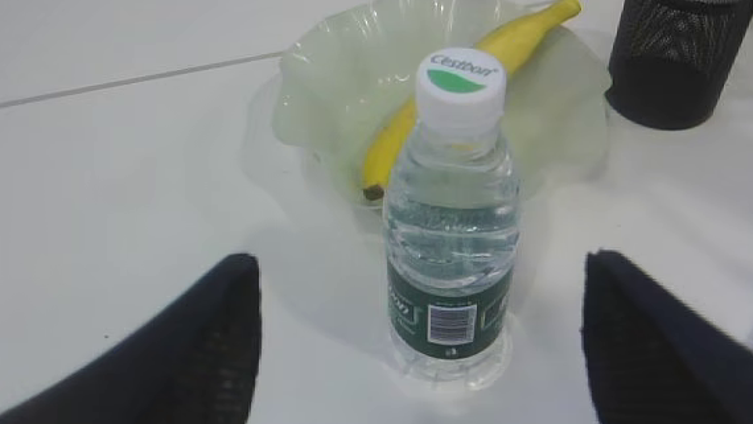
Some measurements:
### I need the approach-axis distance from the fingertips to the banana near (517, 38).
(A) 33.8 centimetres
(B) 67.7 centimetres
(A)

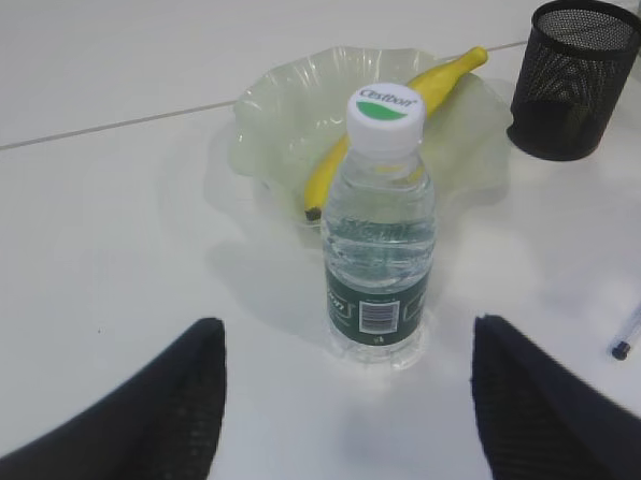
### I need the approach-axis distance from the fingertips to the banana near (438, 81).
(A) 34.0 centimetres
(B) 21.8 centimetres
(A)

